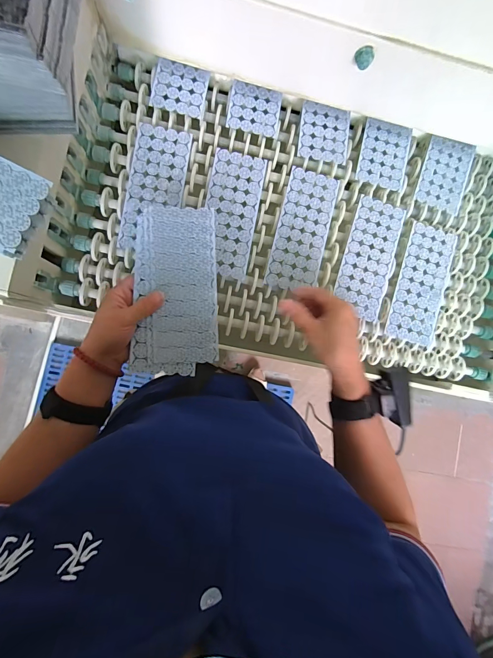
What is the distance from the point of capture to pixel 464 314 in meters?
0.554

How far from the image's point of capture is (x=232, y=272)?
1.647 feet

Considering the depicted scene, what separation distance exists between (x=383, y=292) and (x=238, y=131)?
349mm

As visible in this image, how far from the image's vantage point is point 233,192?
0.509 m

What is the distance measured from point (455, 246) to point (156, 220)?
482 mm

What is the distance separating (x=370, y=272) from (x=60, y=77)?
457mm

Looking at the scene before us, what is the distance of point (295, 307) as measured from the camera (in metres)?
0.413

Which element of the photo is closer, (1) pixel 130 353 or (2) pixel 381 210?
(1) pixel 130 353

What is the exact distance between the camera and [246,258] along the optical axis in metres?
0.505

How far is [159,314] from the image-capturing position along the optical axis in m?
0.412

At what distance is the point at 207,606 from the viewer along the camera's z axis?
6.63 inches

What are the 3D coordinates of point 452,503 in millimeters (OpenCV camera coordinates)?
(972, 825, 1558)

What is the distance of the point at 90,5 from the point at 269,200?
334 mm

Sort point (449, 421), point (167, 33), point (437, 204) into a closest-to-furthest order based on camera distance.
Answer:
point (167, 33) → point (437, 204) → point (449, 421)

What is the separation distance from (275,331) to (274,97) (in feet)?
1.232

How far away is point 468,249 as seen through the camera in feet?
1.849

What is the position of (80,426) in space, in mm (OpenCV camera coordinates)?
(-198, 116, 394)

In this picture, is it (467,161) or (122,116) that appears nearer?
(122,116)

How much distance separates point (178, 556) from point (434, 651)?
165 mm

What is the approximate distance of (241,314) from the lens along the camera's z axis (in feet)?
1.688

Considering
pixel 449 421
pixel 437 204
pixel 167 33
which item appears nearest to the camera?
pixel 167 33

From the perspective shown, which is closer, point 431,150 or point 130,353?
point 130,353

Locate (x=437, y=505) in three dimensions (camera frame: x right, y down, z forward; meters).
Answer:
(0.896, 0.830, 1.549)
